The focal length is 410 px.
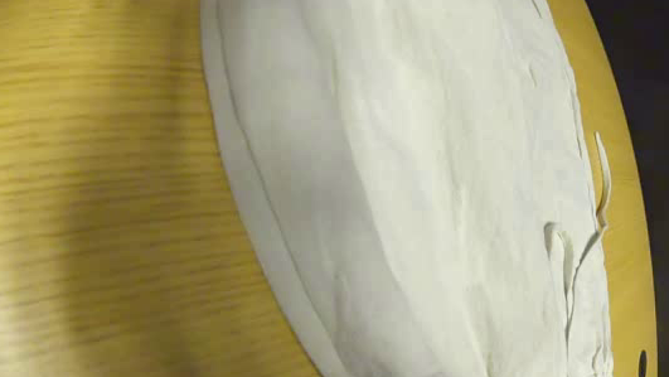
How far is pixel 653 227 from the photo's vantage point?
0.504 meters

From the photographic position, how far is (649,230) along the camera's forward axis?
0.510 m

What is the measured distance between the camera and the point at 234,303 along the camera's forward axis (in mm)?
117

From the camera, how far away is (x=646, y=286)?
44.5 centimetres

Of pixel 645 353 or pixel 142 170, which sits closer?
pixel 142 170

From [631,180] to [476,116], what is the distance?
1.459 feet

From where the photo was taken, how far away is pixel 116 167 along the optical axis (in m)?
0.107

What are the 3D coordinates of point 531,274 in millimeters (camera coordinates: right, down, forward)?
(109, 53, 200)

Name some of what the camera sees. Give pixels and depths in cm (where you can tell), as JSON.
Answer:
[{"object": "wooden table", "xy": [62, 225]}, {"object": "loose drawstring", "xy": [588, 245], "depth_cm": 28.2}, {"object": "white trousers", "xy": [403, 148]}]

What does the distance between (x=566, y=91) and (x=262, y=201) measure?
33.5cm

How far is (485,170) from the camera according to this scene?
19.9 centimetres

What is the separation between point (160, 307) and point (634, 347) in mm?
520

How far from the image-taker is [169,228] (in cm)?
11.2

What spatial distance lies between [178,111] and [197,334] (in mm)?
77

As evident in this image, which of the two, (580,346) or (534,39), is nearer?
(580,346)

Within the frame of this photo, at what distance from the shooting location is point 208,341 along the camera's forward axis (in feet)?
0.359

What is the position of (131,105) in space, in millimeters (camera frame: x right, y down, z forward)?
(-66, -32, 115)

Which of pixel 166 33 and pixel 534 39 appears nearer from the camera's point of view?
pixel 166 33
